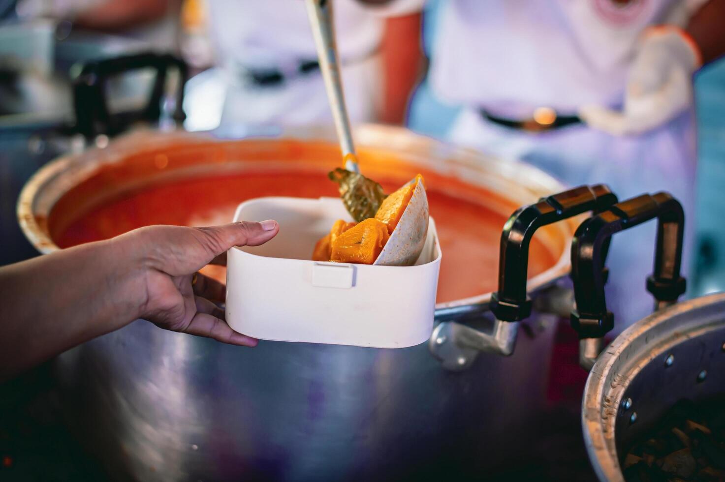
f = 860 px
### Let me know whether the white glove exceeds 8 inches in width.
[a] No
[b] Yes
a

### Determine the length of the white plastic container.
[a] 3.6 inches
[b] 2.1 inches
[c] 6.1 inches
c

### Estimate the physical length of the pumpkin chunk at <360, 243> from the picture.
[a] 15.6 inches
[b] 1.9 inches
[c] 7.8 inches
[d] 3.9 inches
b

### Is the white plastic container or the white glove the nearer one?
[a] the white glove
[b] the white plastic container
b

